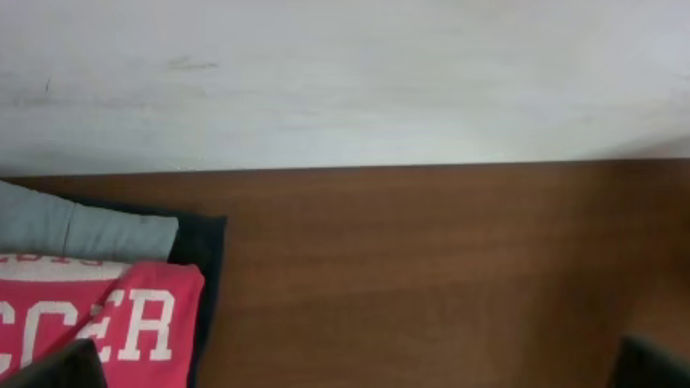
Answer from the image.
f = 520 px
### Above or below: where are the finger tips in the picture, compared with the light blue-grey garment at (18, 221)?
below

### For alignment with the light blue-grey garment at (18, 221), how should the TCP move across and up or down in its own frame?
left 26.0 cm; down 13.0 cm

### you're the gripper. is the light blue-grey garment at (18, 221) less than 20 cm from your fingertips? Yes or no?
no

